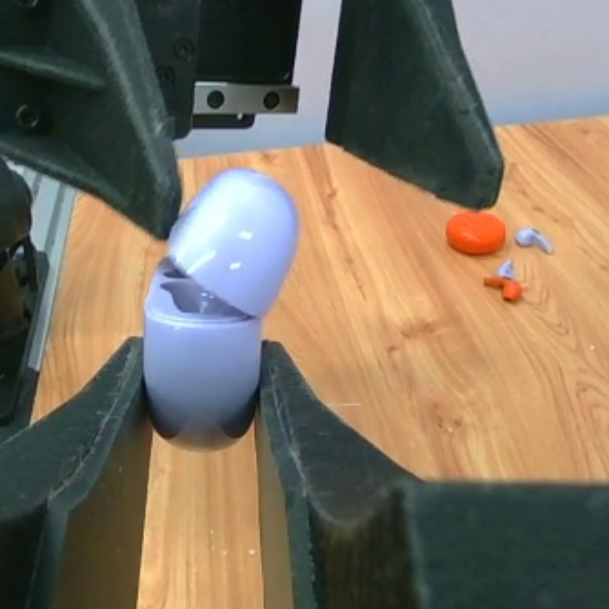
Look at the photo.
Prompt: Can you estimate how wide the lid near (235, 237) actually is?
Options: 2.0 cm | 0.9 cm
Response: 2.0 cm

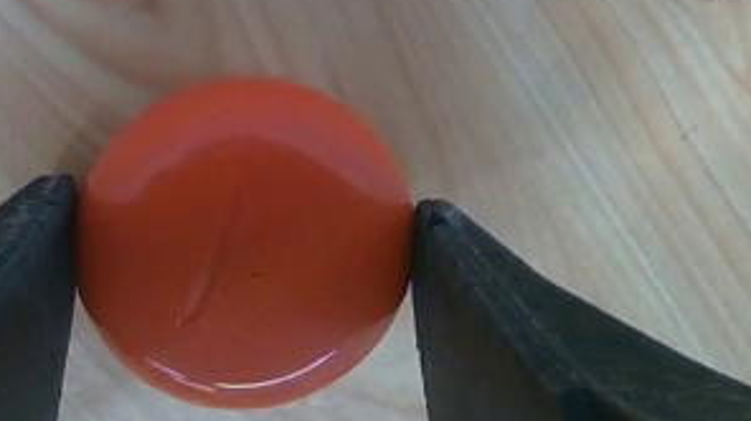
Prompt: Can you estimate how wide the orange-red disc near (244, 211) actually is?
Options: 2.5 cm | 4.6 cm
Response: 4.6 cm

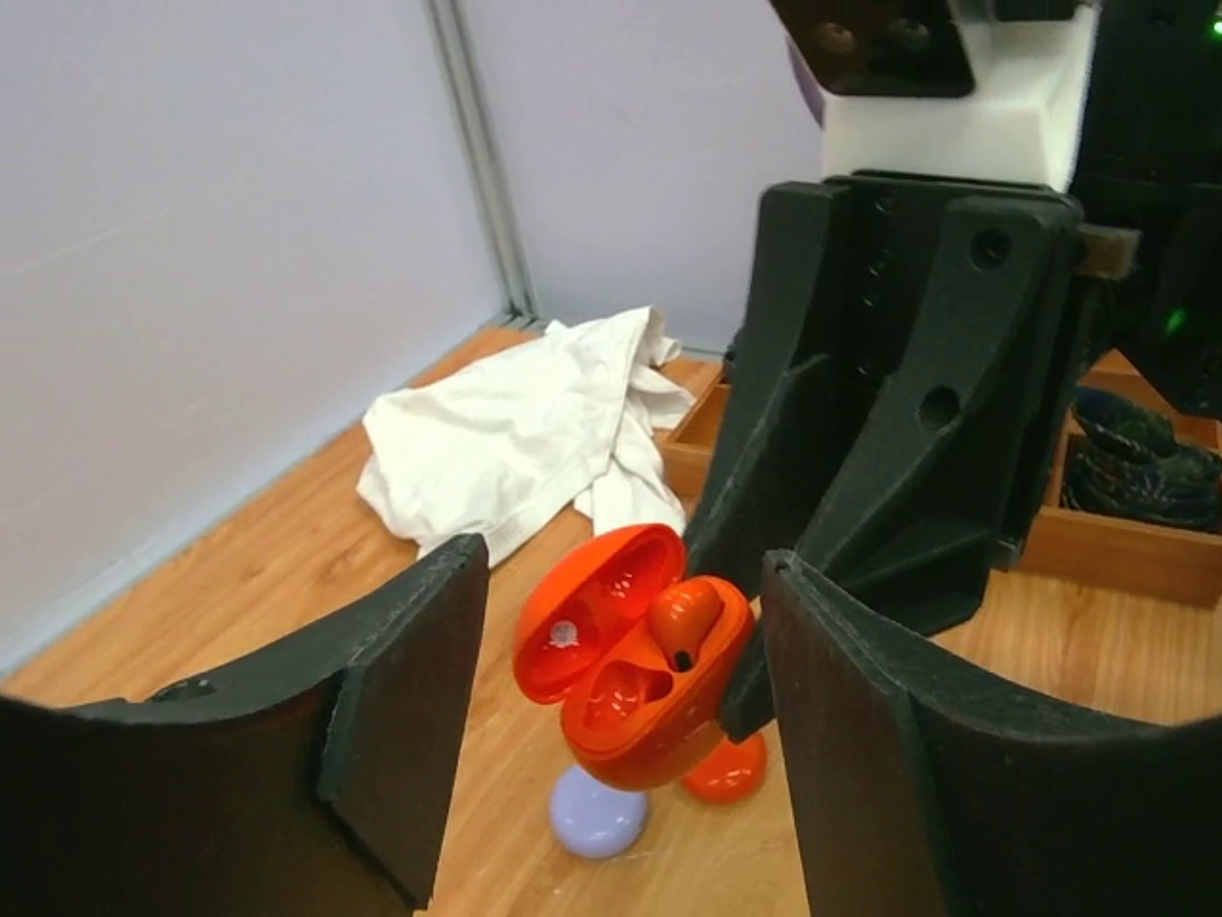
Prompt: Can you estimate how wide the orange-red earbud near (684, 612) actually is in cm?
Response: 1.3 cm

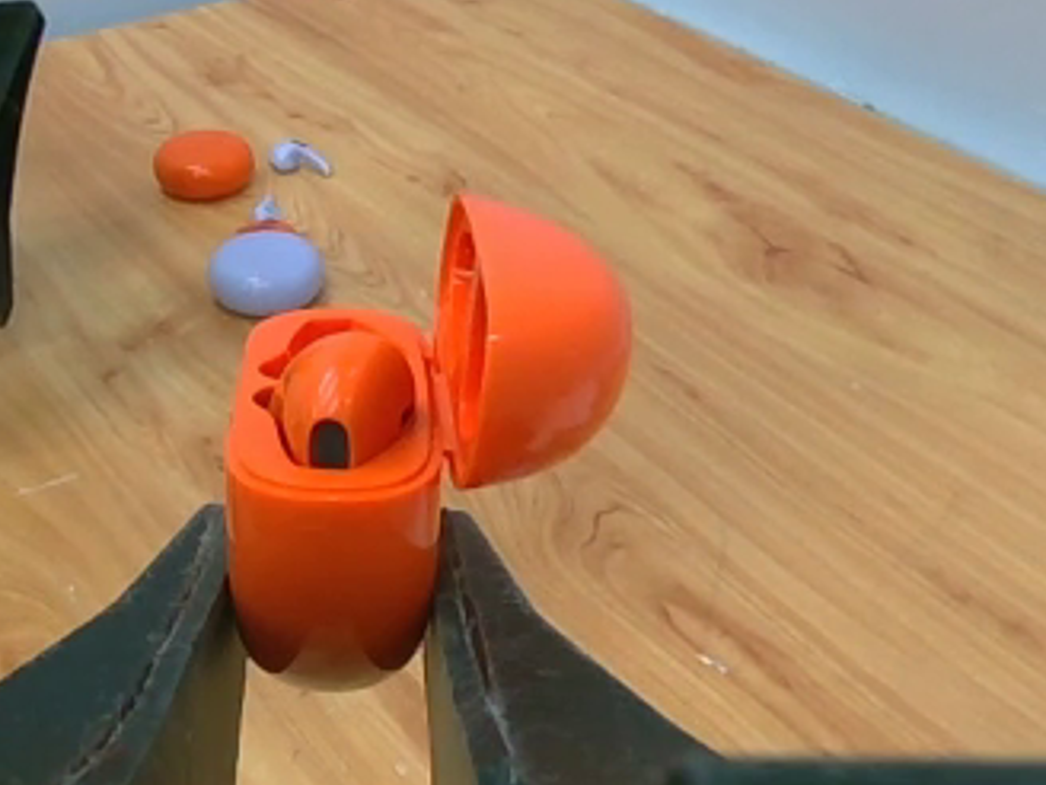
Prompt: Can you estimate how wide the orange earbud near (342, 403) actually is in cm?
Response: 1.3 cm

